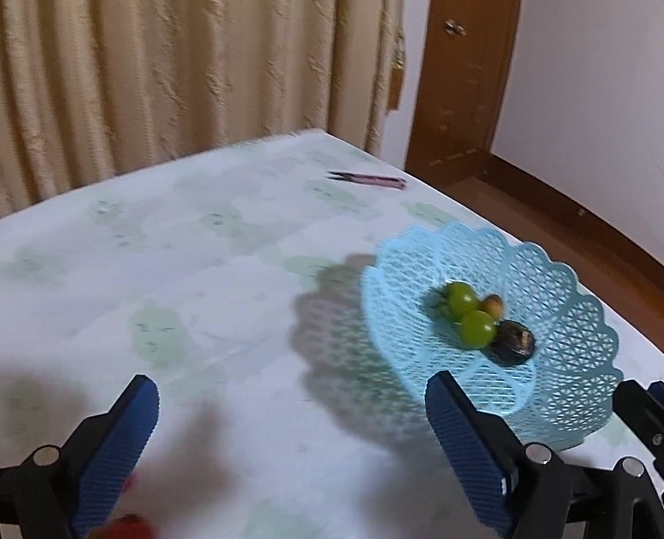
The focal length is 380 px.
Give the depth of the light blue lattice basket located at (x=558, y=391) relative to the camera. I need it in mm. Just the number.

244

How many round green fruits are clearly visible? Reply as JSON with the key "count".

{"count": 2}

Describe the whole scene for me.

A table with a pale, green-patterned cloth holds a few small items, including an openwork container with fruit in it and a slim pink-handled tool near the far edge. Dark gripper fingers with blue ridged pads reach in from the bottom, close to something red. Behind the table are beige curtains, a brown wooden door and a plain pale wall.

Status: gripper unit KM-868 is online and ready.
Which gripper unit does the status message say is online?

The gripper unit that is online is KM-868.

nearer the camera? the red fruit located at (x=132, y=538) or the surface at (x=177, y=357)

red fruit located at (x=132, y=538)

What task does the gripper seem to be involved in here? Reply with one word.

Sorting

